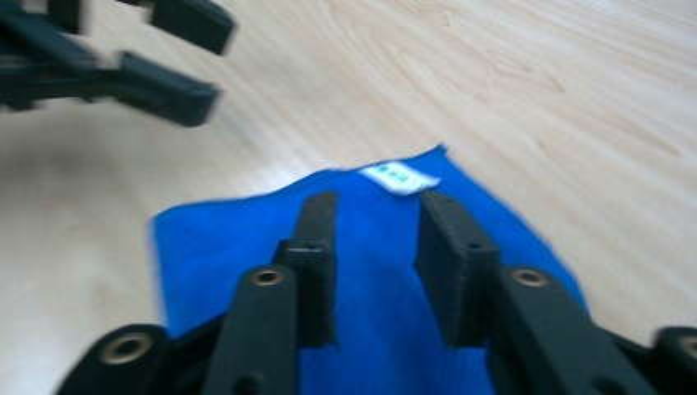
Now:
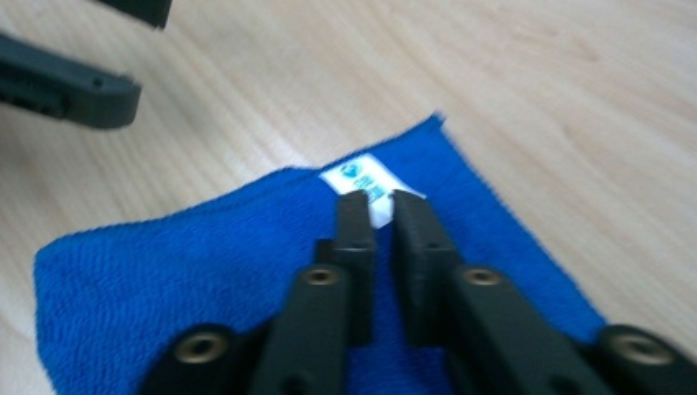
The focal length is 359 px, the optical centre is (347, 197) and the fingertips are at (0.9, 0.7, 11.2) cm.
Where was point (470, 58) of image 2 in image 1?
[464, 89]
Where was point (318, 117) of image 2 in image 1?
[345, 134]
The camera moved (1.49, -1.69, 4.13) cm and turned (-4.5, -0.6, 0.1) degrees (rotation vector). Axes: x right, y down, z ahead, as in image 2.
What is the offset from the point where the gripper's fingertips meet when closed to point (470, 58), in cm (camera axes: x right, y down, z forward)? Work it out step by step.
Match in image 1: (464, 89)
Lens distortion: small
With the camera's turn undone = (464, 89) rotated by (4.5, 0.6, -0.1) degrees = (471, 57)
Parallax in x = 471 - 470 = 1 px, too small to triangulate
Depth by eye ≈ 18.7 cm
Right of the camera = (x - centre x) × depth / focal length = (470 - 347) × 18.7 / 359 = 6.4 cm
Down from the camera = (y - centre y) × depth / focal length = (58 - 197) × 18.7 / 359 = -7.2 cm
From the fingertips = (right, down, depth) - fingertips = (6.4, -7.2, 18.7) - (0.9, 0.7, 11.2) = (5.5, -7.9, 7.5) cm
If I closed now, would that point be between the fingertips? no
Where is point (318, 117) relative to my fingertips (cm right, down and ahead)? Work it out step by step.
Match in image 1: (345, 134)
Lens distortion: small
With the camera's turn undone = (345, 134) rotated by (4.5, 0.6, -0.1) degrees = (349, 104)
Parallax in x = 349 - 318 = 31 px
Pixels from centre = 349 - 347 = 2 px
Depth = (focal length × move right - pixels from centre × move ahead) / parallax = (359 × 1.49 - 2 × 4.13) / 31 = (534.91 - 8.26) / 31 = 526.65 / 31 = 17.0 cm
Right of the camera = (x - centre x) × depth / focal length = (318 - 347) × 17.0 / 359 = -1.4 cm
Down from the camera = (y - centre y) × depth / focal length = (117 - 197) × 17.0 / 359 = -3.8 cm
From the fingertips = (right, down, depth) - fingertips = (-1.4, -3.8, 17.0) - (0.9, 0.7, 11.2) = (-2.3, -4.5, 5.8) cm
If I closed now, would that point be between the fingertips? no
